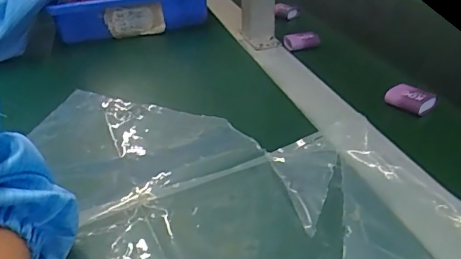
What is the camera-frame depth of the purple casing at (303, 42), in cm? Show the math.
Opposite edges: (283, 44), (319, 37)
True size across the line of sight: about 5.0 cm
Size in the image = sqrt((319 - 283)^2 + (44 - 37)^2) = 37 px
Focal length: about 460 px
Depth = focal length * true size / size in the image = 460 * 5.0 / 37 = 62.2 cm
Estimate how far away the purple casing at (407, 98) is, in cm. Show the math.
Opposite edges: (387, 90), (432, 107)
True size across the line of sight: about 5.0 cm
Size in the image = sqrt((432 - 387)^2 + (107 - 90)^2) = 48 px
Depth = focal length * true size / size in the image = 460 * 5.0 / 48 = 47.9 cm
